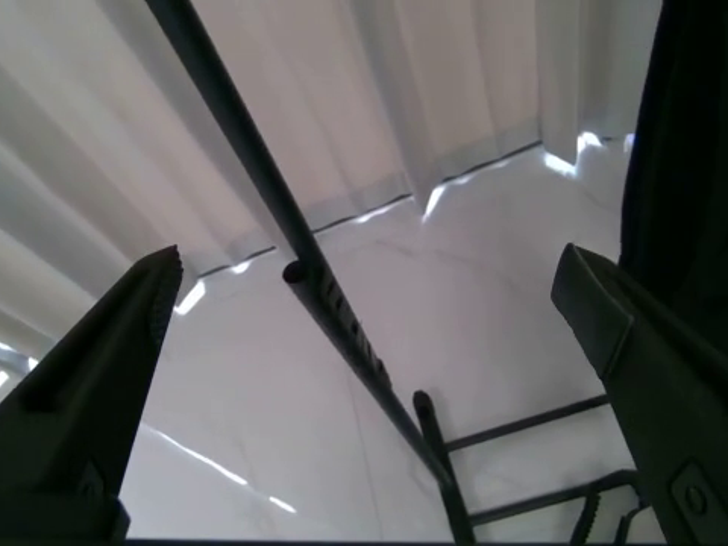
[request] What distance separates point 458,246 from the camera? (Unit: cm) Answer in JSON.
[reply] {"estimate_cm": 134}
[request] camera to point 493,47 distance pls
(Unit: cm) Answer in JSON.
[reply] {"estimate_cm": 121}
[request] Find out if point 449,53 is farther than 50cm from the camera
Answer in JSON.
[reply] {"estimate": true}
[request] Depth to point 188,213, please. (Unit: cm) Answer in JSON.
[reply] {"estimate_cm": 135}
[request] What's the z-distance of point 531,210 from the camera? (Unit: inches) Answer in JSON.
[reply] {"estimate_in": 53}
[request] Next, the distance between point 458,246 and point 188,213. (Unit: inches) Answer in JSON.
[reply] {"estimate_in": 29}
